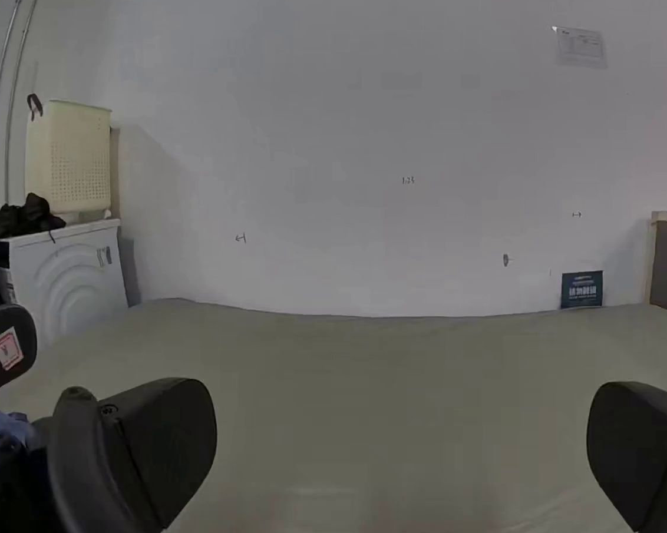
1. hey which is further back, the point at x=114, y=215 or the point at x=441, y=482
the point at x=114, y=215
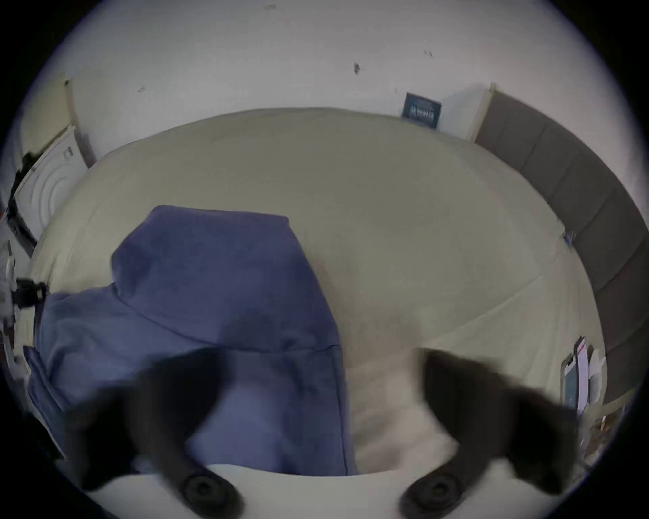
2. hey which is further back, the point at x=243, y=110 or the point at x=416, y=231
the point at x=243, y=110
